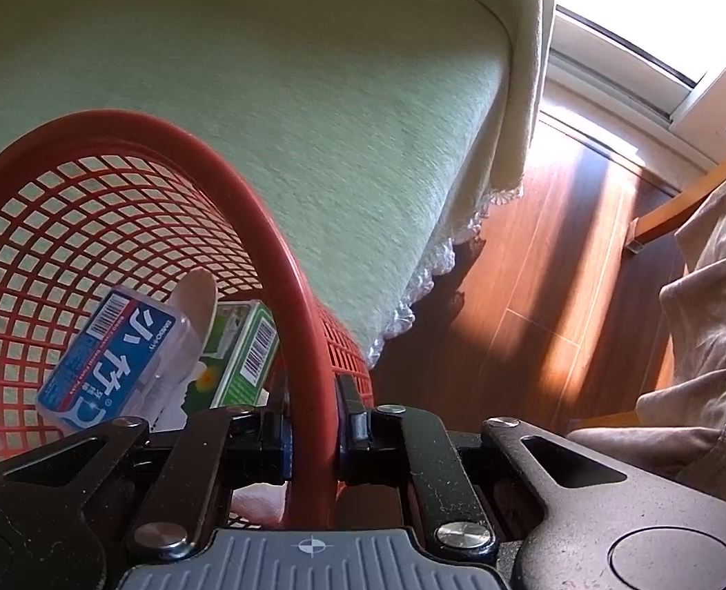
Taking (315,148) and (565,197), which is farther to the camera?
(565,197)

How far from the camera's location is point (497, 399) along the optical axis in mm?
774

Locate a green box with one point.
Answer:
(248, 355)

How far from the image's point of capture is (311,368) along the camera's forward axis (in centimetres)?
9.5

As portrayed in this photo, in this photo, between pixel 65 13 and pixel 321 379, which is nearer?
pixel 321 379

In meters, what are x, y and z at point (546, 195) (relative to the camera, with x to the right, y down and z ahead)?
(0.348, -0.182, 0.896)

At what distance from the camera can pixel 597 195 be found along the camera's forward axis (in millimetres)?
918

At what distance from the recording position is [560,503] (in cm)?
6.6

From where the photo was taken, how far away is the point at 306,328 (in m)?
0.096

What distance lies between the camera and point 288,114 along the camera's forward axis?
31.2 cm

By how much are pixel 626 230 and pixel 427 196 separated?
777 millimetres

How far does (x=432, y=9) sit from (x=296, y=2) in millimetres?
109

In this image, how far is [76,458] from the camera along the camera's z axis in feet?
0.245

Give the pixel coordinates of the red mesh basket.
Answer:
(120, 145)

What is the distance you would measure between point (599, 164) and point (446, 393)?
57.8 centimetres

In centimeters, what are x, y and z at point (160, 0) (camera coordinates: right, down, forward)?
(-15.4, -23.6, 33.1)

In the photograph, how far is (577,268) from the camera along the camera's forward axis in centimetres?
86.2

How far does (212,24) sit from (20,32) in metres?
0.171

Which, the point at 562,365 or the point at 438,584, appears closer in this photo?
the point at 438,584
